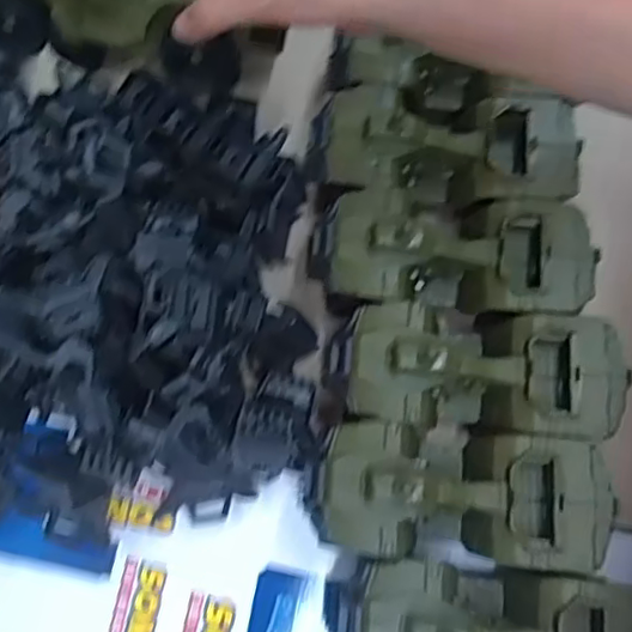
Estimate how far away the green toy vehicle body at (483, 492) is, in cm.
46.1
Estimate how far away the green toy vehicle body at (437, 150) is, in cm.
51.5
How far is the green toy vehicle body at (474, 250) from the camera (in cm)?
49.5
